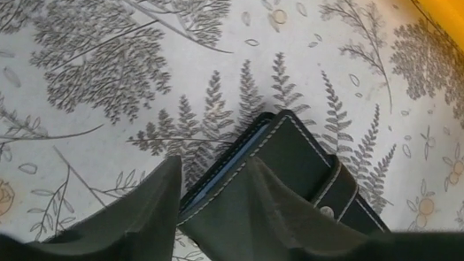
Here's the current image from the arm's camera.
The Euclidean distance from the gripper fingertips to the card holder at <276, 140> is 44 millimeters.
